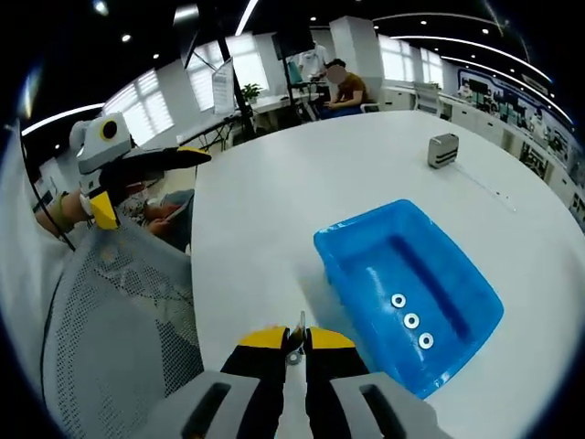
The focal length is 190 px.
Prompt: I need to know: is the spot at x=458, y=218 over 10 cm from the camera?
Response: Yes.

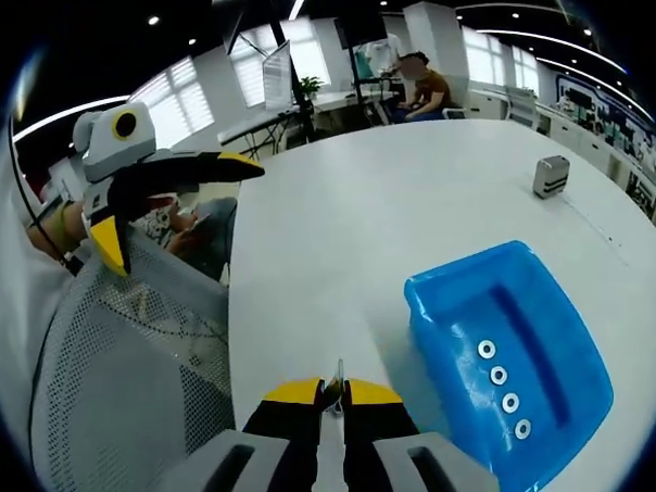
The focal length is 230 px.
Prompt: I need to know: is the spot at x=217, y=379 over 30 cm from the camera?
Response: No.

